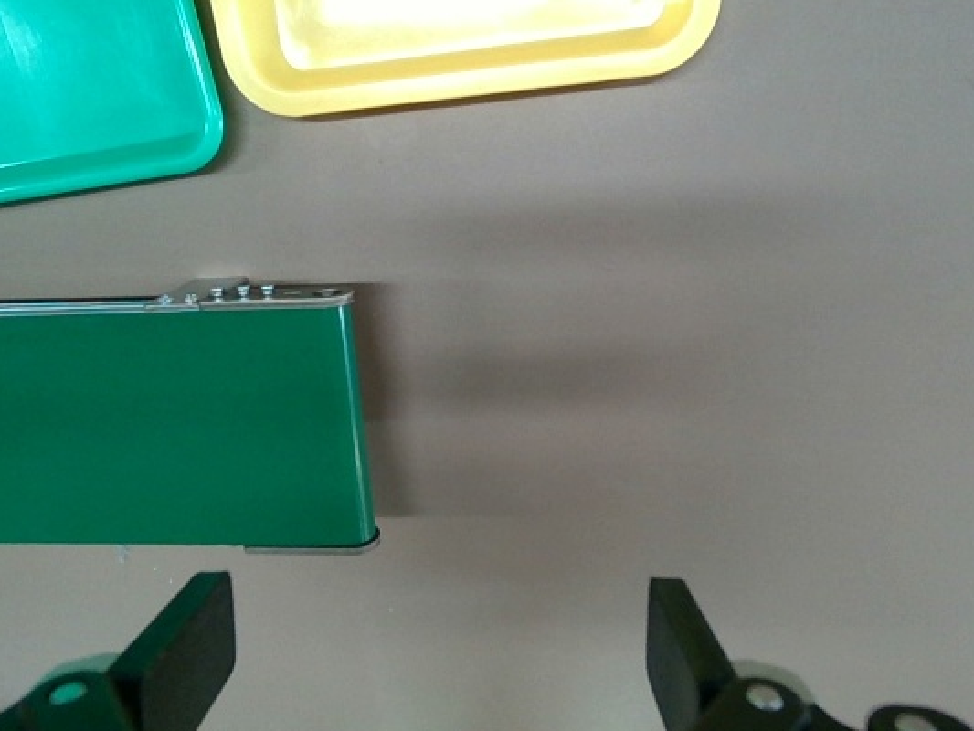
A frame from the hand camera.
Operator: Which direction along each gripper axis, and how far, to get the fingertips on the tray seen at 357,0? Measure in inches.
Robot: left 2.5, up 8.7, forward 10.2
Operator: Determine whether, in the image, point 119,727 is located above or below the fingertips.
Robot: below
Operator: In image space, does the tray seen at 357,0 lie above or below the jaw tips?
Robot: above
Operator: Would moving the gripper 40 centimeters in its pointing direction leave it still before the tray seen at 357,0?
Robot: nope
